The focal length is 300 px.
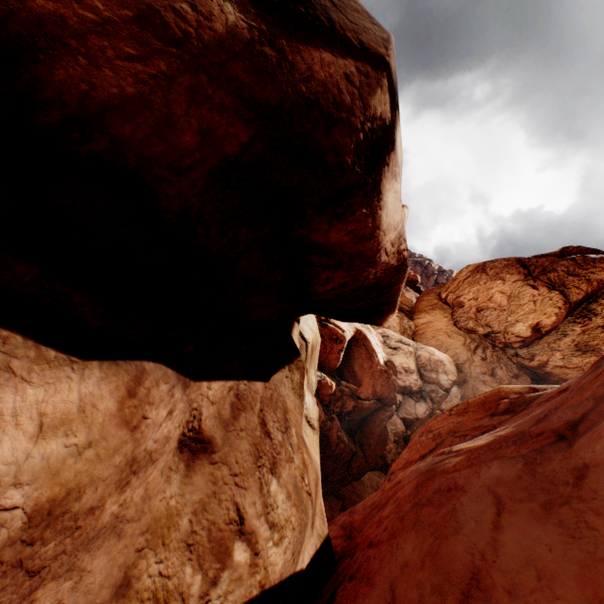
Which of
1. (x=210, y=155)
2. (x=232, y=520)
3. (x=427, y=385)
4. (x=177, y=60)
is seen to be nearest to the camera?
(x=177, y=60)

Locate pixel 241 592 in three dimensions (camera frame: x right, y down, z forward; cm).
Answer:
(-57, 270, 281)

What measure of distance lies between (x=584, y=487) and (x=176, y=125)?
13.2 ft

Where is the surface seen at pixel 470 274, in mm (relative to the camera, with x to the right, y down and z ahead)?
(21755, -3595, 39000)

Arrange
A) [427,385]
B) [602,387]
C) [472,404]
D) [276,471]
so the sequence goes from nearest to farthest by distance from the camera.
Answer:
[276,471] → [602,387] → [472,404] → [427,385]

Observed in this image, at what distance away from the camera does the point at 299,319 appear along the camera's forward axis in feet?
20.0

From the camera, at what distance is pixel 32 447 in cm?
154

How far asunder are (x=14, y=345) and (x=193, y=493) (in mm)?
2107

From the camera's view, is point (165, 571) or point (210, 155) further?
point (165, 571)

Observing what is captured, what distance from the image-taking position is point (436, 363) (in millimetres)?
32250

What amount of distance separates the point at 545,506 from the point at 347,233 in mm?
3024

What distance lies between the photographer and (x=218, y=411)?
11.1ft

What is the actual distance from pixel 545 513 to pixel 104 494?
3523mm

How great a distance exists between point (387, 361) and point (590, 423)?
18.9 m

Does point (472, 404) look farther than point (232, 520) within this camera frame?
Yes

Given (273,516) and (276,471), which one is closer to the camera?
(273,516)

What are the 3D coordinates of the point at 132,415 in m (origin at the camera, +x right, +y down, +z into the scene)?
(-1.20, 0.81, 2.15)

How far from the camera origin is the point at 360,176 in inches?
88.5

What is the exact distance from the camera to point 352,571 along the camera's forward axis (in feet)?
12.6

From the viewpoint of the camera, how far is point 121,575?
83.2 inches

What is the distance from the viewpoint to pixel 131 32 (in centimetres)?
144

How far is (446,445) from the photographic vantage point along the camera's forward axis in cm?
855

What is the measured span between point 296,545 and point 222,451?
156 centimetres
